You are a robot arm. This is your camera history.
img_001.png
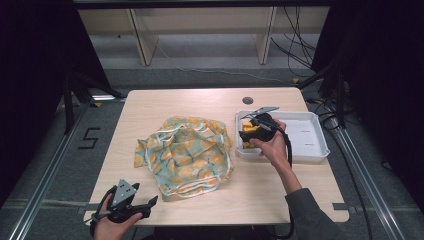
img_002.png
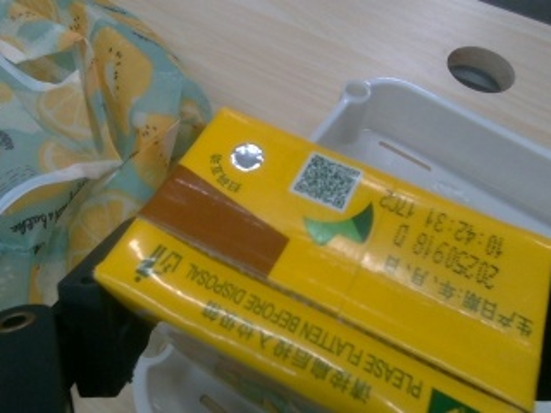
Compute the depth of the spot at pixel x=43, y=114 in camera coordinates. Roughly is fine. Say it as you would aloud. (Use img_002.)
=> Seventeen centimetres
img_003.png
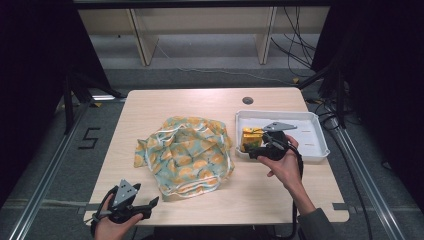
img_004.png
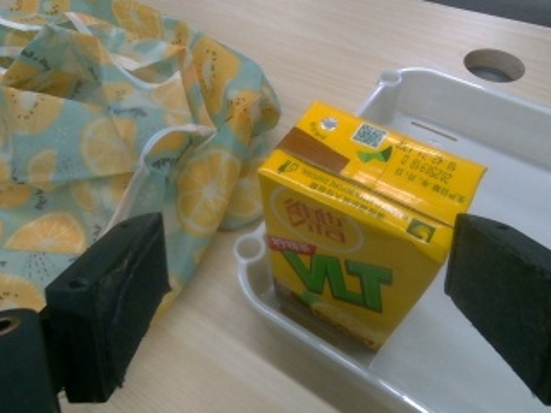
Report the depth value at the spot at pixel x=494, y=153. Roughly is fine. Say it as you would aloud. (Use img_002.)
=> Twenty-one centimetres
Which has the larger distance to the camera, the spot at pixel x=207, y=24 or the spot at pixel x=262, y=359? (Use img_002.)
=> The spot at pixel x=207, y=24
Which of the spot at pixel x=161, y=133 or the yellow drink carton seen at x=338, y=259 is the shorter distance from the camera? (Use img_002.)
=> The yellow drink carton seen at x=338, y=259
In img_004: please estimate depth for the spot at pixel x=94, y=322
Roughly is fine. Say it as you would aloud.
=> Six centimetres
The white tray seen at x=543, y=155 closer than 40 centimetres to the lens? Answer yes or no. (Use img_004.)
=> Yes
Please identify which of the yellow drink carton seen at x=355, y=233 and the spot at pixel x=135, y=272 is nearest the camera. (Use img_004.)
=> The spot at pixel x=135, y=272
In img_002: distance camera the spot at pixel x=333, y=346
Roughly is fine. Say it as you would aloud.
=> Six centimetres
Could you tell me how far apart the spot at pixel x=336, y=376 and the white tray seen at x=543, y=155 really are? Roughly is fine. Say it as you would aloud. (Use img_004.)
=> Twenty centimetres
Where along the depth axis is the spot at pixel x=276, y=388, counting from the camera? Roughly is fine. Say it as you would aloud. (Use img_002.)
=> Seven centimetres
